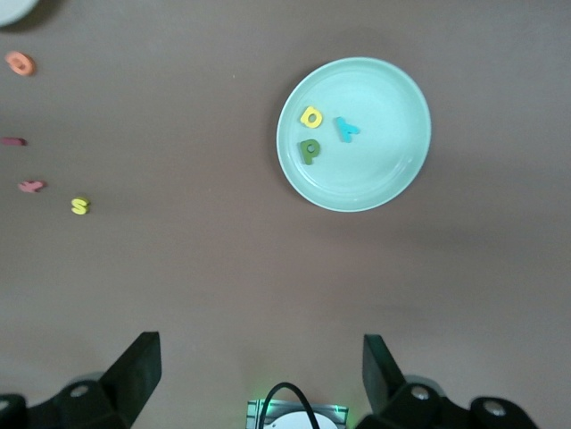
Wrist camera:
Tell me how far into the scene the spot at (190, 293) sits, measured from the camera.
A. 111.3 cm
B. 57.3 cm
B

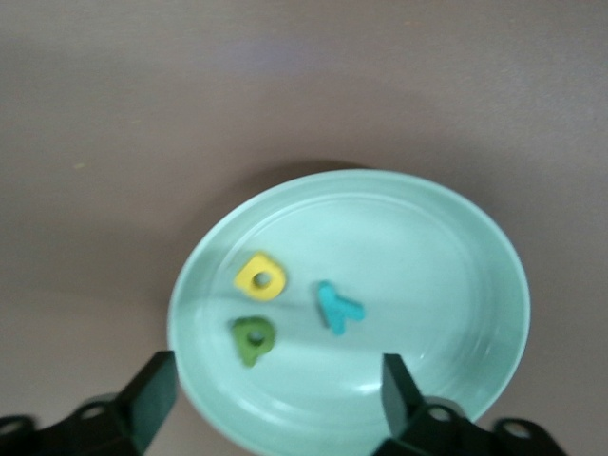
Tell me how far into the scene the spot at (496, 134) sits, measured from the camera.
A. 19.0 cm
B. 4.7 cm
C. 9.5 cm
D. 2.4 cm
A

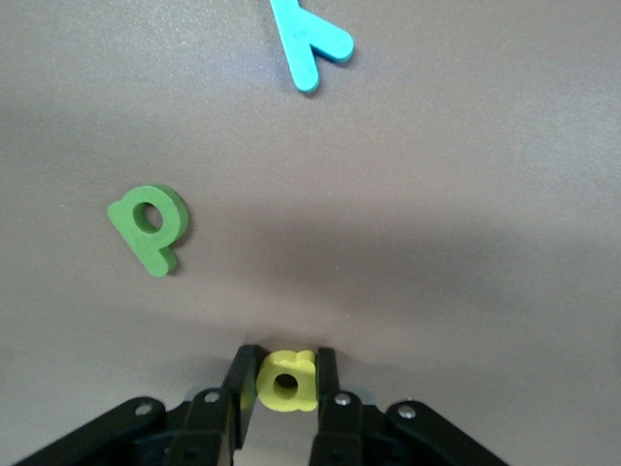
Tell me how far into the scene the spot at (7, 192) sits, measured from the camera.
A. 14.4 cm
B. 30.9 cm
A

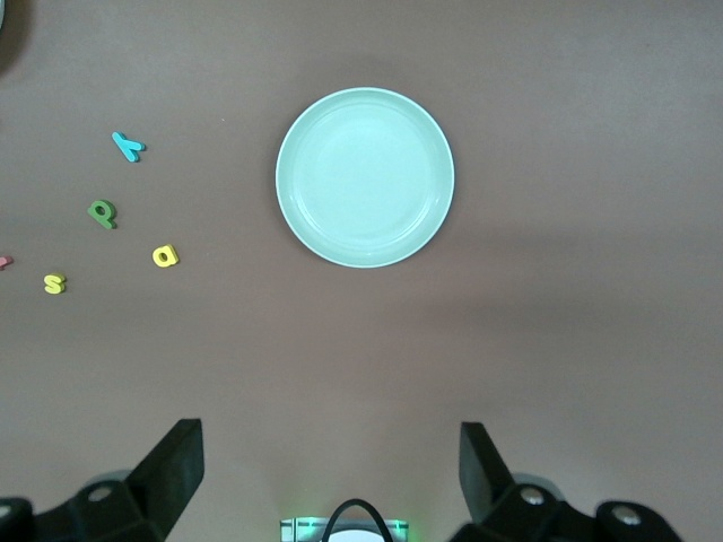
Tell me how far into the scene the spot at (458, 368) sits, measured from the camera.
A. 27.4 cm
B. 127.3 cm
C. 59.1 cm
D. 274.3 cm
C

